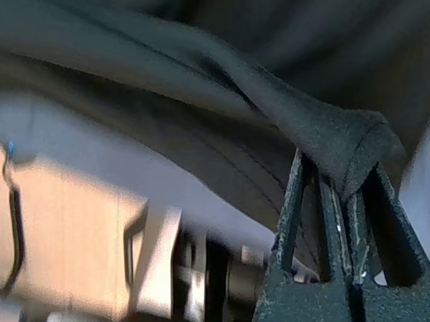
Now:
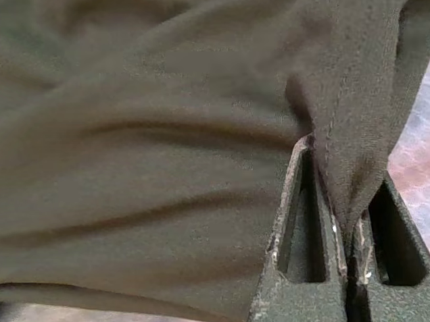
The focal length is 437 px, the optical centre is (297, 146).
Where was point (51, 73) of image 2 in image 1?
out of view
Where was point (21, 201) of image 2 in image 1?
out of view
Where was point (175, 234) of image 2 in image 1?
out of view
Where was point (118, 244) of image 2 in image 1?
out of view
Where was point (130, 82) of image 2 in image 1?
out of view
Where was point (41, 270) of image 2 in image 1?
out of view
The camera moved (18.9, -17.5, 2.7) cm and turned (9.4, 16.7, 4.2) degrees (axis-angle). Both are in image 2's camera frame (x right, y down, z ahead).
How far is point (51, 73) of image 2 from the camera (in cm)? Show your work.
Match in image 1: out of view, so can't triangulate
Estimated depth ≈ 19.4 cm
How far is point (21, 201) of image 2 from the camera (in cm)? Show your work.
Match in image 1: out of view, so can't triangulate
Estimated depth ≈ 19.9 cm
